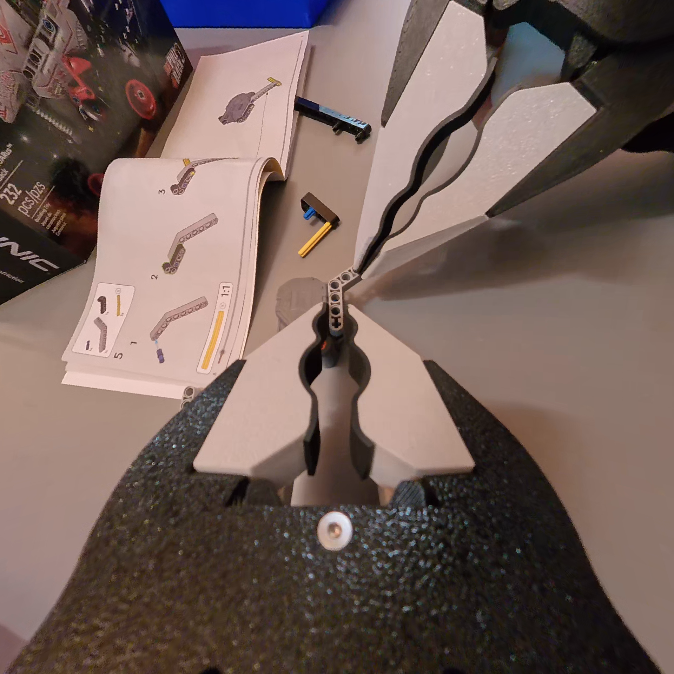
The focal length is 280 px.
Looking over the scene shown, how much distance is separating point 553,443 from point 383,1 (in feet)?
1.516

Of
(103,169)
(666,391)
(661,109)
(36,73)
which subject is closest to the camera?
(661,109)

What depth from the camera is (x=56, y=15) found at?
194mm

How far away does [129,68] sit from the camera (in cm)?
24.7

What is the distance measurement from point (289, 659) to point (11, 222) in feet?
0.929

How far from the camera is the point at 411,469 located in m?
0.064

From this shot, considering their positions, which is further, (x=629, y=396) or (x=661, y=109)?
(x=629, y=396)

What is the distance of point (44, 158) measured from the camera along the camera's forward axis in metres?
0.196

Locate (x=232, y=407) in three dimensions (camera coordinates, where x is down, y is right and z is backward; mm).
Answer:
(20, -29, -79)

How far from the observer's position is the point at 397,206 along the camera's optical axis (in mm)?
134

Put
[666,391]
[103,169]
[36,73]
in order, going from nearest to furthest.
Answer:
[666,391], [36,73], [103,169]

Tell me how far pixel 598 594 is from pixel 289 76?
370 mm

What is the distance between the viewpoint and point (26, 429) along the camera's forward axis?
7.23 inches

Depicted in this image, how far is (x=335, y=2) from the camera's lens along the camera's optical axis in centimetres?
32.7

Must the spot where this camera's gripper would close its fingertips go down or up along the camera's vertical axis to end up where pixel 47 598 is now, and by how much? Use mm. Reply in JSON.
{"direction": "down", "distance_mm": 150}

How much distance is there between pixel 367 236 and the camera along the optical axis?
139 millimetres

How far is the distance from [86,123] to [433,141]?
269 millimetres

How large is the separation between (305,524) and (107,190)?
271mm

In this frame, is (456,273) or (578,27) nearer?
(578,27)

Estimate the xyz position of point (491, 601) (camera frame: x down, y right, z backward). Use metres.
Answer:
(0.040, 0.023, -0.042)

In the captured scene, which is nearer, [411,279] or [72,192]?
[411,279]

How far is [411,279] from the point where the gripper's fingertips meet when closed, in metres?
0.063

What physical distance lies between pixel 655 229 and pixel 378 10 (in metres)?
0.354

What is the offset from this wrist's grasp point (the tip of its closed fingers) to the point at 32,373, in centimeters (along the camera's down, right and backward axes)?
(4.0, -21.4, -4.6)

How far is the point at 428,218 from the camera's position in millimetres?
124

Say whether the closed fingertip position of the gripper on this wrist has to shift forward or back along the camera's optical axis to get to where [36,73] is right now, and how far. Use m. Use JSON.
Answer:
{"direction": "forward", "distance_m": 0.035}

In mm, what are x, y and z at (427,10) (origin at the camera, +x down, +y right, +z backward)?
(-115, 32, -100)
